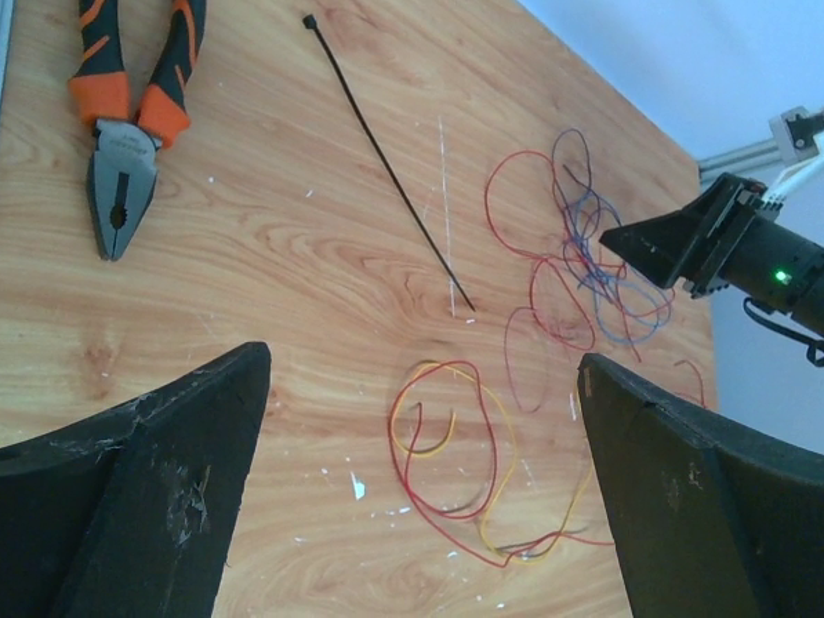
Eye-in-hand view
| the pliers at (x=122, y=170) distance along gripper axis | 0.13 m |
| the pliers at (x=122, y=170) left-right relation to gripper | left |
